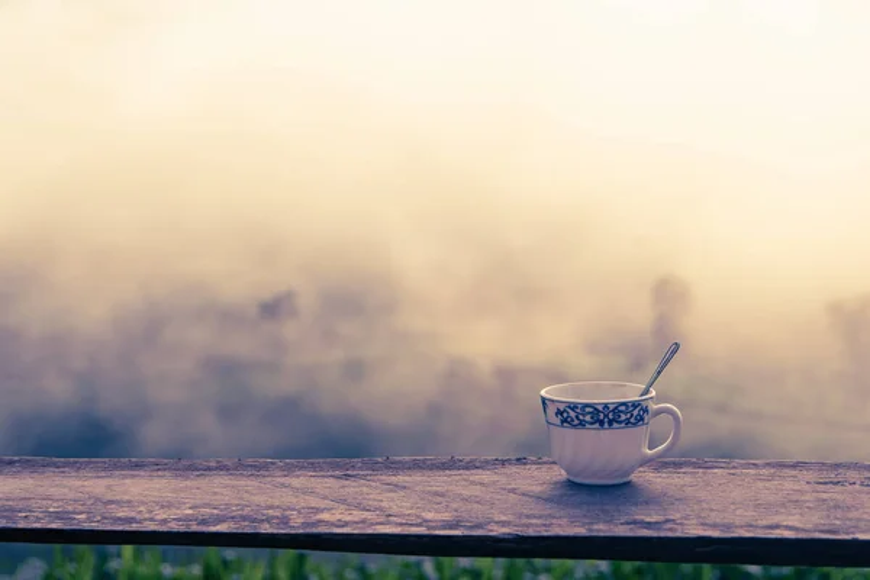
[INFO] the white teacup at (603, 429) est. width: 0.08 meters
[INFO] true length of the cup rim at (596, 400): 0.08 meters
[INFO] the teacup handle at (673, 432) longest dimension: 0.04 meters
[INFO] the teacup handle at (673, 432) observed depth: 1.21 meters
